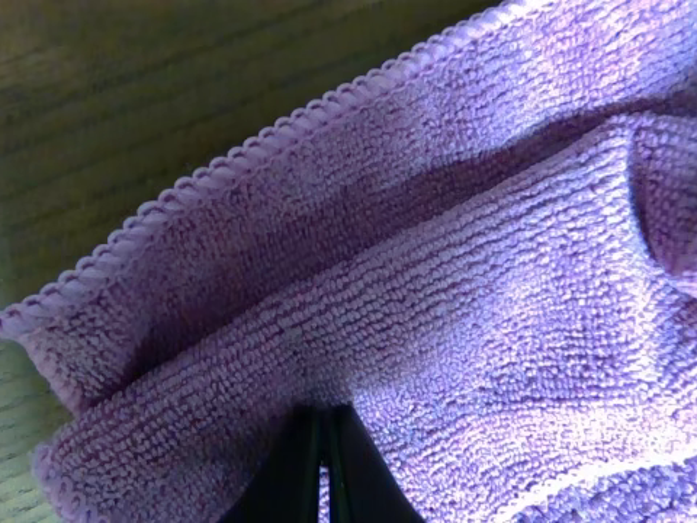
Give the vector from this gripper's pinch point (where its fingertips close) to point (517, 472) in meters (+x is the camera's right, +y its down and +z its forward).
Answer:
(0.040, 0.008, 0.001)

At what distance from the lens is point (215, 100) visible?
82mm

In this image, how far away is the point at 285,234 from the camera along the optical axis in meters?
0.083

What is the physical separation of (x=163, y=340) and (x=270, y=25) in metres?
0.058

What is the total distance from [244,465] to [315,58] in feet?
0.241

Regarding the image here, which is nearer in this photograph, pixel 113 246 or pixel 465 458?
pixel 113 246

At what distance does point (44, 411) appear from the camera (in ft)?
0.281

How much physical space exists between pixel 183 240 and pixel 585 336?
0.076 meters

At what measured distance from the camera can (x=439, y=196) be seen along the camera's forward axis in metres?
0.088

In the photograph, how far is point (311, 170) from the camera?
3.22 inches

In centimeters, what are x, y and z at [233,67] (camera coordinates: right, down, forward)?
(-2.0, -3.4, 8.1)

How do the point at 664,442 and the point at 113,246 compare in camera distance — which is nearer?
the point at 113,246

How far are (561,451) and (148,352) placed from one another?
82 millimetres

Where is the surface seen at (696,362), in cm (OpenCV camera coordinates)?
(6.9, 2.0, 9.7)

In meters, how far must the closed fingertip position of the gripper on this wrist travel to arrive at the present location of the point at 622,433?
0.062

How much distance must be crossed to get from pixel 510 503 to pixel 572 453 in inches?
0.63

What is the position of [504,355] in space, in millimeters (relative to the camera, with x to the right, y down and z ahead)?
(29, 18, 90)

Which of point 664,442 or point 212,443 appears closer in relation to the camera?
point 212,443

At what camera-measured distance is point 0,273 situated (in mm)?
79

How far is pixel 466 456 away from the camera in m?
0.093

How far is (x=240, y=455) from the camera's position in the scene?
8.1cm

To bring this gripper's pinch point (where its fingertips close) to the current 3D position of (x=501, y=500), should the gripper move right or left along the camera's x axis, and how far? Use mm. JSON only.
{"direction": "right", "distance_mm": 38}

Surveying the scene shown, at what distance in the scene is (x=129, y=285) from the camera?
0.247ft
